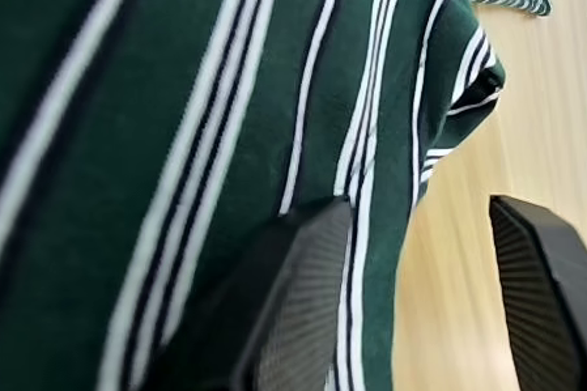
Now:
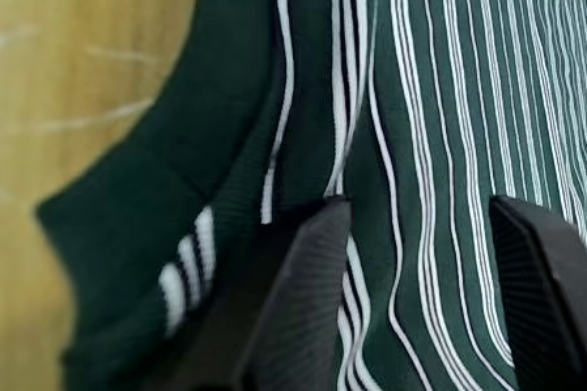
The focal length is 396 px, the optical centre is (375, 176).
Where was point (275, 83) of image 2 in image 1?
moved
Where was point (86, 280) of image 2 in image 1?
out of view
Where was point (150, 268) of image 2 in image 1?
moved
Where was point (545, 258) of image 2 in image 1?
on the gripper
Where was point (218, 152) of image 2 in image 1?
moved
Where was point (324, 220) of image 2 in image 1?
on the gripper
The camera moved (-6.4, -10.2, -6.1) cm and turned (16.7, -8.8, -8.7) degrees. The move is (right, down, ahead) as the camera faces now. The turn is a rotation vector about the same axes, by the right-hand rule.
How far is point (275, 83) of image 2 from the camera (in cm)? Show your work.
In image 1: it moved, so can't triangulate
Depth ≈ 9.2 cm
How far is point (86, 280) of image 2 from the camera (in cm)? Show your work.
In image 1: out of view, so can't triangulate
Depth ≈ 6.7 cm
